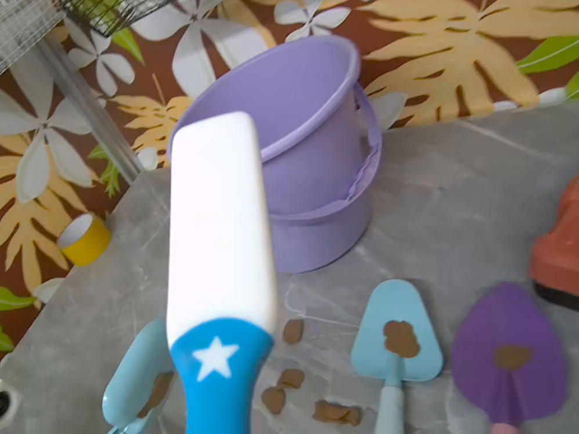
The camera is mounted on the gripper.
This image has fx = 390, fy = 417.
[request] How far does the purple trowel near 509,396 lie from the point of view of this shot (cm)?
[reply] 31.7 centimetres
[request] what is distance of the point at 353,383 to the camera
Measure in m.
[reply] 0.363 metres
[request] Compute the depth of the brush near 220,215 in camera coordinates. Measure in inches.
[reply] 5.0 inches
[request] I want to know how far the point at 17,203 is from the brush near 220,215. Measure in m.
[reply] 0.697 metres
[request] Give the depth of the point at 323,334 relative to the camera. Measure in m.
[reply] 0.407 metres
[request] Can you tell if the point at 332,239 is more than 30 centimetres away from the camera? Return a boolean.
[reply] True
